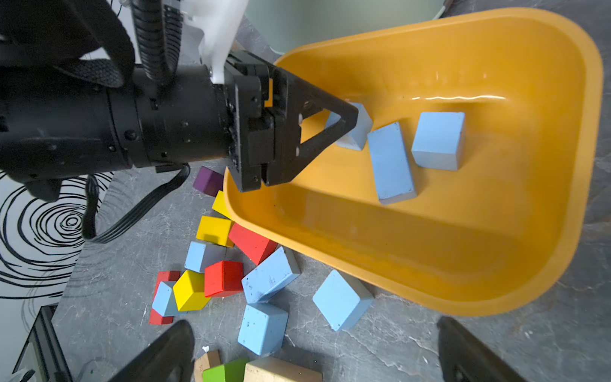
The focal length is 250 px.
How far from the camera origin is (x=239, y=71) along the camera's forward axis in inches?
5.17

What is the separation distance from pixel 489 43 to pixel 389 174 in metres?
0.102

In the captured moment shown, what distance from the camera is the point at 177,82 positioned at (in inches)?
5.42

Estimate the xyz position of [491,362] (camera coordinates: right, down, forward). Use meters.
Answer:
(0.052, 0.045, 0.069)

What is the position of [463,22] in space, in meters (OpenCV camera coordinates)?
(0.099, -0.098, 0.153)

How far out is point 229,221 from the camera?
1.002ft

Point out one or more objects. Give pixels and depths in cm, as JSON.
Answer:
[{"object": "matte light-blue building blocks", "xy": [439, 140], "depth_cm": 17.3}]

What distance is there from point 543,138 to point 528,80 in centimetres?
3.6

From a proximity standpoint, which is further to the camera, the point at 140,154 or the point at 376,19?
the point at 376,19

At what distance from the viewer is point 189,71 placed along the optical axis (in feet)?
0.469

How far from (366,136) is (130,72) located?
0.182 m

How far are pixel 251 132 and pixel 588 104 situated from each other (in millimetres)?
161

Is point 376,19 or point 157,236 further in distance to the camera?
point 157,236

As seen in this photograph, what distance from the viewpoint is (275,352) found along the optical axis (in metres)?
0.238

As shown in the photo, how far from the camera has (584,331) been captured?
135 mm

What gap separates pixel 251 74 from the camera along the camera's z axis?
0.467 feet

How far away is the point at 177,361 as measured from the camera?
3.38 inches

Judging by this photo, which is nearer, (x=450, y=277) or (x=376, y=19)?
(x=450, y=277)
